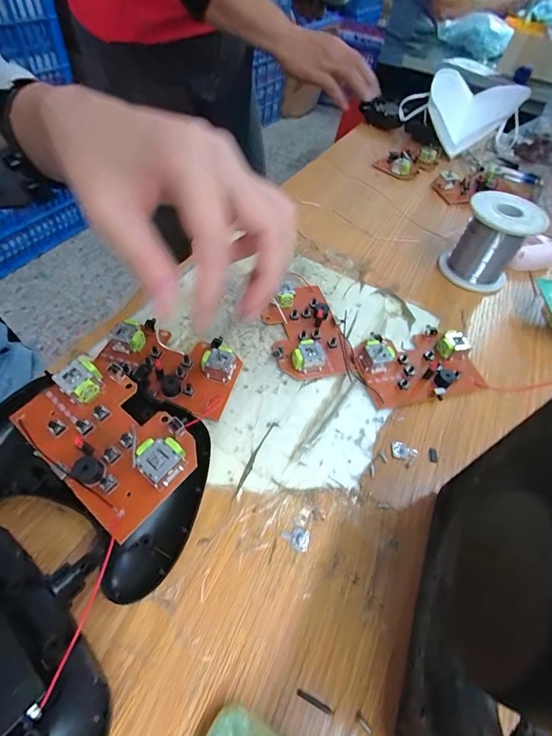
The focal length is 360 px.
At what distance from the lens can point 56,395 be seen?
196 millimetres

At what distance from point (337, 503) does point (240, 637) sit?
0.256 ft

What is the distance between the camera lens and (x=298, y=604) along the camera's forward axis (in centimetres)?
16.8

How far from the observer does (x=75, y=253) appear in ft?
4.83

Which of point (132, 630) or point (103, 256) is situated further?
point (103, 256)

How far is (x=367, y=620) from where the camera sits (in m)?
0.17

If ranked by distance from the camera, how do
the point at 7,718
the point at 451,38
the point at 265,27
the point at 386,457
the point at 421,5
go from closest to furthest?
the point at 7,718, the point at 386,457, the point at 265,27, the point at 451,38, the point at 421,5

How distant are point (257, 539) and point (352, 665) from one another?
0.216ft

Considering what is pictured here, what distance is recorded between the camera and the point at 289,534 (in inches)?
7.37

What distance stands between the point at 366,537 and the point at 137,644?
0.12 meters

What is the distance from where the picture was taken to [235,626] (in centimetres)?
16.1

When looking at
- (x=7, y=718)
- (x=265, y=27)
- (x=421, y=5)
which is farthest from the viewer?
(x=421, y=5)

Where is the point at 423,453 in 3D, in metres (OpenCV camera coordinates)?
(0.092, 0.053, 0.225)

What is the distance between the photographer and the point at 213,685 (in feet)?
0.49

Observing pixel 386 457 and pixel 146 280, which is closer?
pixel 146 280

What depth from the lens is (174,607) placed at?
164mm

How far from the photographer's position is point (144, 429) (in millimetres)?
189

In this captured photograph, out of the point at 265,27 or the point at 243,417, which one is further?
the point at 265,27

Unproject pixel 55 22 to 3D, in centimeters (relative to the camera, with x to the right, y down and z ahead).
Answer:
(-67.3, -105.8, 110.3)

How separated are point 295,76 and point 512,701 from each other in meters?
0.66

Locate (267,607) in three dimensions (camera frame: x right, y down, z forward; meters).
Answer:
(-0.004, 0.110, 0.166)

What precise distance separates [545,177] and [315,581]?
23.30 inches

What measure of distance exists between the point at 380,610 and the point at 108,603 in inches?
4.92
